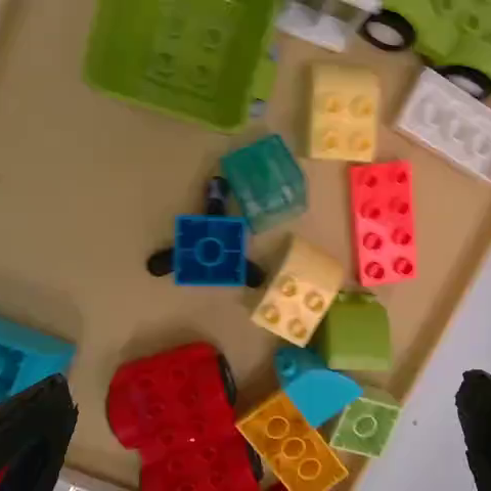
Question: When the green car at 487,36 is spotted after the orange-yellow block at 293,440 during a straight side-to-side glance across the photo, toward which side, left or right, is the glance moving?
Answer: right

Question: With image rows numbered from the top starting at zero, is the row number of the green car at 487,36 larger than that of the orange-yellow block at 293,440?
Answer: no

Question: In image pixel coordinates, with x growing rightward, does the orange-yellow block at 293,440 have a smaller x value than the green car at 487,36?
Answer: yes

